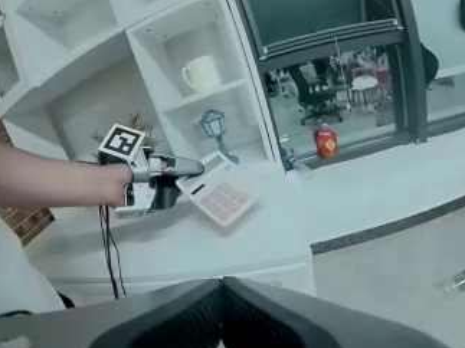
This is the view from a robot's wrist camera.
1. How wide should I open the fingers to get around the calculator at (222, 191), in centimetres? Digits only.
11.2
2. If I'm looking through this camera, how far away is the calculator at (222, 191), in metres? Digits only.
0.402
